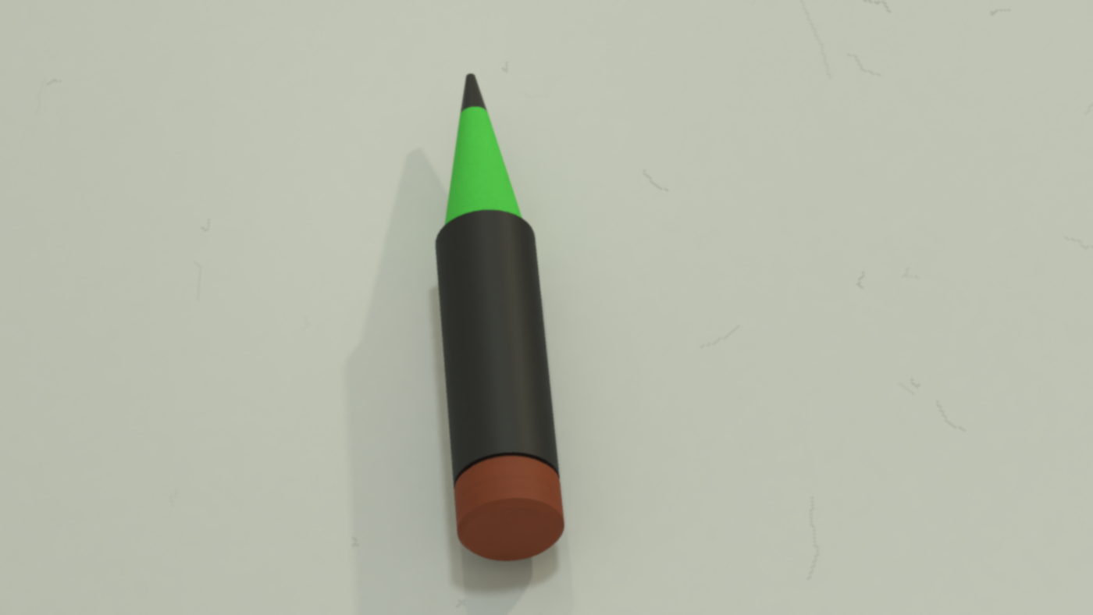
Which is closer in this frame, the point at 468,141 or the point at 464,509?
the point at 464,509

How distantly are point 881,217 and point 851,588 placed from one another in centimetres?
7.9

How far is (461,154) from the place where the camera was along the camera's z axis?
1.841 feet

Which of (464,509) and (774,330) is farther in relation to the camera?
(774,330)

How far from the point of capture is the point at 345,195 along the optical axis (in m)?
0.57

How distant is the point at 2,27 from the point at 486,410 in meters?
0.14

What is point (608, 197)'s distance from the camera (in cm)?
57.0

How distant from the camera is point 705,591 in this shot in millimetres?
517

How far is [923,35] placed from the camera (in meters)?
0.59

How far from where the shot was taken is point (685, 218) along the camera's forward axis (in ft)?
1.86

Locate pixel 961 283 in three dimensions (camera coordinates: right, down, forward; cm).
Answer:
(7.2, -0.4, 55.4)

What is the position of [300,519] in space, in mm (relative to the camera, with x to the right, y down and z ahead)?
(-41, 35, 529)

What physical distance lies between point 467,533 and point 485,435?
16 mm

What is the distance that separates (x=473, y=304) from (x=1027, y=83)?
0.12 m

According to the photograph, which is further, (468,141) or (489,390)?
(468,141)

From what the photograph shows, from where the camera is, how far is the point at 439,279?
0.55 meters

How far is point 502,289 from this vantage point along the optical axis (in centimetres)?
53.5
